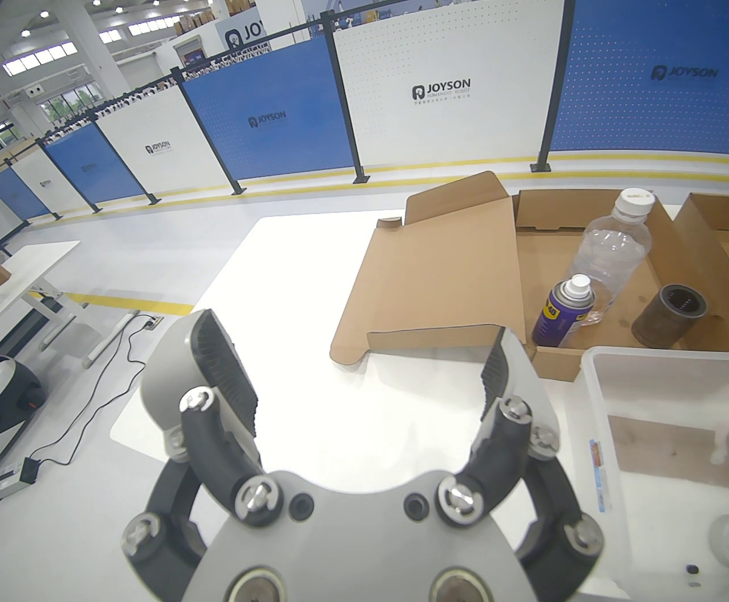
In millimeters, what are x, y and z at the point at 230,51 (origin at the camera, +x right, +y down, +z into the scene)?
(-1054, -1968, 2089)

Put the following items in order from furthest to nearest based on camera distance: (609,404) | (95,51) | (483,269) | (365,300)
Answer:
(95,51)
(365,300)
(483,269)
(609,404)

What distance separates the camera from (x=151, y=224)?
3047mm

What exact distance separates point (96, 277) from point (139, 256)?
470 mm

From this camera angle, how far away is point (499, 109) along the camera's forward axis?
1.953 metres

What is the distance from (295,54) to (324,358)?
2.523 meters

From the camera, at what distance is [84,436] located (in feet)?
4.136

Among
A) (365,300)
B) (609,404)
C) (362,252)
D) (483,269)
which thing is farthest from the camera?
(362,252)

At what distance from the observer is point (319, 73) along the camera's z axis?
2062 mm

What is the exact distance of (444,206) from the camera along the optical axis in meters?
0.535

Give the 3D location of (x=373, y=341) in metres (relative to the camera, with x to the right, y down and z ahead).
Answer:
(0.013, 0.056, 0.375)

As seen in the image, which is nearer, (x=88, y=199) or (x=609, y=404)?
(x=609, y=404)

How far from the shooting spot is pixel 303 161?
8.730 feet

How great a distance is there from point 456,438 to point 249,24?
334.7cm

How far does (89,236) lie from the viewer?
3.352 metres

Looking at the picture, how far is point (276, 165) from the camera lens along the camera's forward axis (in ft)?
9.059

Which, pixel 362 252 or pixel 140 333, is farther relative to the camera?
pixel 140 333

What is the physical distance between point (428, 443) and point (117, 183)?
5051 mm

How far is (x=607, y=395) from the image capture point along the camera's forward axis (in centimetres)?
30.5

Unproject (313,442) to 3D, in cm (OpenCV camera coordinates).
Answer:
(-6.6, 18.3, 34.5)

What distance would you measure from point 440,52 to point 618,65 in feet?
3.618

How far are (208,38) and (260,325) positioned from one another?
342.3cm

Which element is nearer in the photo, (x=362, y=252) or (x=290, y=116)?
(x=362, y=252)
